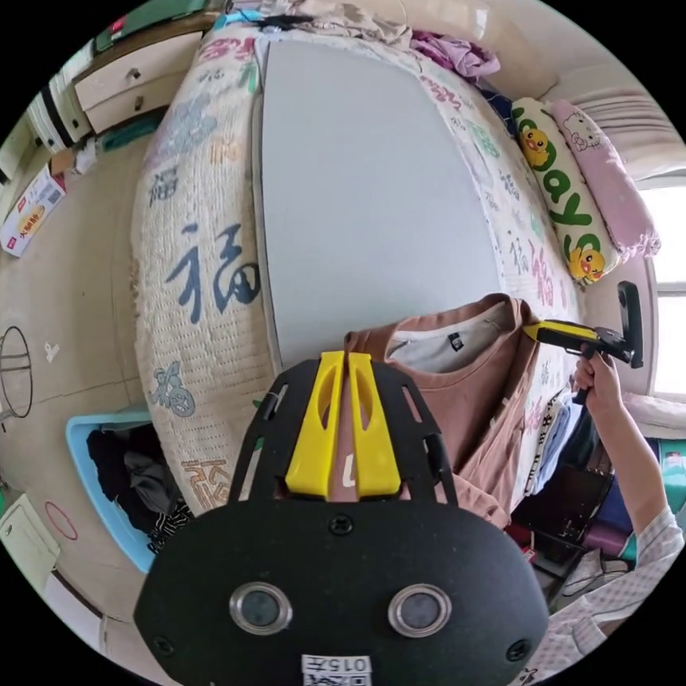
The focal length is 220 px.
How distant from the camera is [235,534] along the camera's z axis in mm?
40

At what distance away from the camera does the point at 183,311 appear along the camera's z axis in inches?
8.50

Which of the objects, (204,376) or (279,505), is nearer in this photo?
(279,505)

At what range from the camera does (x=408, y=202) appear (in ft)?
1.000

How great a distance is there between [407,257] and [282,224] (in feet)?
0.571

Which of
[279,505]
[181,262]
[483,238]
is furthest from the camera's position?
[483,238]

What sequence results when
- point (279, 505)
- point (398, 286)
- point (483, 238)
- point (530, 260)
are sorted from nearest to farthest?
point (279, 505), point (398, 286), point (483, 238), point (530, 260)

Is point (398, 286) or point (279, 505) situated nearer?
point (279, 505)

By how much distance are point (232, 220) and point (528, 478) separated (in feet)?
3.440

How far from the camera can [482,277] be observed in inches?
14.58

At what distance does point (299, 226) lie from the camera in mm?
241

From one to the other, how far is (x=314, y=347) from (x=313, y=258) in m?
0.102

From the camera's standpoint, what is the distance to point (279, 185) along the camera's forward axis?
0.755ft

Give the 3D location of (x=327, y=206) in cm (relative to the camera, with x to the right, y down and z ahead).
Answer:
(-2.0, -17.2, 25.4)

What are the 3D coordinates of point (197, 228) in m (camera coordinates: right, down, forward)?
(-0.173, -0.137, 0.214)

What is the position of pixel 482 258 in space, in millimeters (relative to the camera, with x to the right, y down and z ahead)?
(276, -170, 375)

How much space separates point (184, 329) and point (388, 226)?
0.960ft

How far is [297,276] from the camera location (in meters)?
0.241

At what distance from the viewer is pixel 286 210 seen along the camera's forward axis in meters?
0.235

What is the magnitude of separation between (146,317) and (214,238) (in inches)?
4.89

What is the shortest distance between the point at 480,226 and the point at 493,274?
10.5cm

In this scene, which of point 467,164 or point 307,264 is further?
point 467,164

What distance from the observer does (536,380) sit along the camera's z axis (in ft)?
1.598
